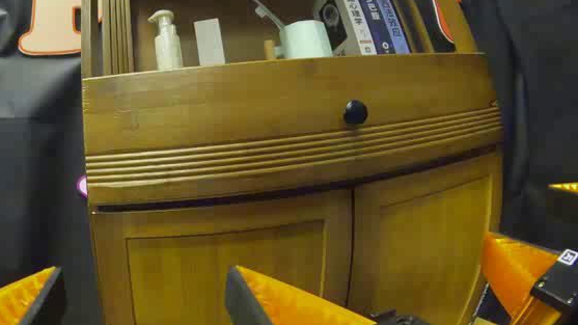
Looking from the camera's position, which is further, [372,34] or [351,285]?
[372,34]

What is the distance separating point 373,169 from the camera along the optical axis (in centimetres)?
36.4

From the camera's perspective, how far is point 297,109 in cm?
33.6

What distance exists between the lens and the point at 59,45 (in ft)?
1.76

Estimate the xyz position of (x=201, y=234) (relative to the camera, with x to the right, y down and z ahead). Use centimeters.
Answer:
(-8.1, 8.1, 31.5)

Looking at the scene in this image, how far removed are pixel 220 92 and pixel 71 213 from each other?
448 millimetres

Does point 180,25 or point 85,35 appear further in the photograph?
point 180,25

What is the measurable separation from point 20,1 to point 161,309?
79.2 cm

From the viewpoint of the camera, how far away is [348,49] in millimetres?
638

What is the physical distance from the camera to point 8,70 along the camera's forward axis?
0.46 metres

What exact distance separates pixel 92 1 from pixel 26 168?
1.245ft

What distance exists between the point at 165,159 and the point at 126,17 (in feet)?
1.60

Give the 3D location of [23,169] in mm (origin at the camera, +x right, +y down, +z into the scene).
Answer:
(-467, 30, 456)

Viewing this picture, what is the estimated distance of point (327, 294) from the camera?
14.57 inches

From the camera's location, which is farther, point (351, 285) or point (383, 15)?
point (383, 15)

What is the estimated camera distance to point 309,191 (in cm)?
35.2

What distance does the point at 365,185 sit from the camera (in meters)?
0.37

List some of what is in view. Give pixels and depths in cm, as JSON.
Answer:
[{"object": "small white box", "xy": [209, 43], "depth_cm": 58.4}, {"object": "pump bottle", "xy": [168, 43], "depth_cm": 51.5}, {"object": "white cup", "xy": [305, 39], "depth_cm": 50.5}]
